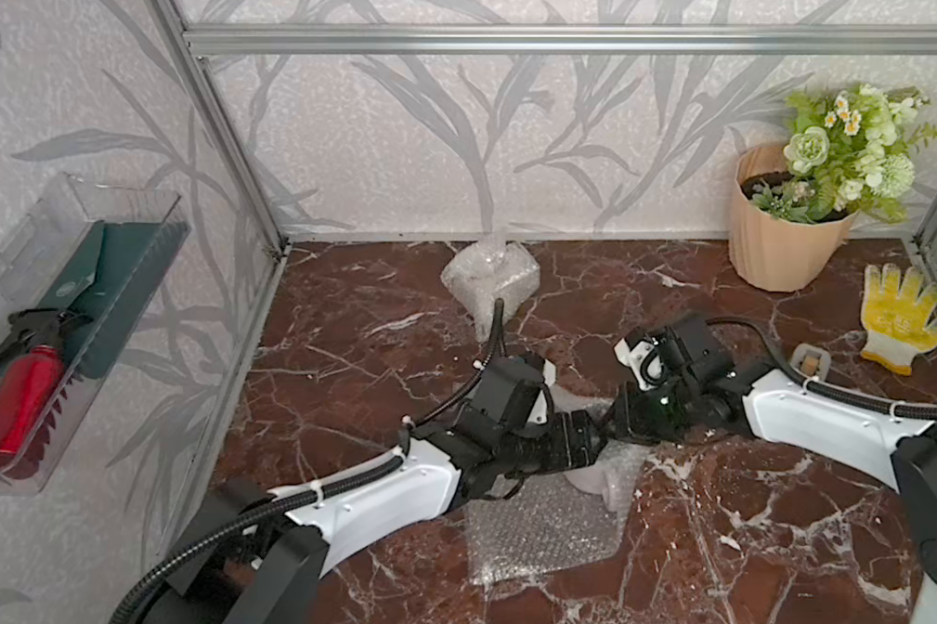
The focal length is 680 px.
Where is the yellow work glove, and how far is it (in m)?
(895, 318), 1.114 m
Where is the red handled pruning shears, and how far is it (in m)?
(25, 370), 0.621 m
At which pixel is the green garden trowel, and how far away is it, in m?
(114, 274), 0.740 m
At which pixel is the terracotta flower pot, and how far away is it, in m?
(759, 238), 1.051 m
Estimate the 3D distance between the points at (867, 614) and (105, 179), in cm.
107.3
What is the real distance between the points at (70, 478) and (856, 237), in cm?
125.5
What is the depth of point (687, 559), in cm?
87.4
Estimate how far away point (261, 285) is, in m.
1.23
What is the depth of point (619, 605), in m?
0.83
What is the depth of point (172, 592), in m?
0.46
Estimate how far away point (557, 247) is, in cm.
122.7
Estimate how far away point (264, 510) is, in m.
0.46
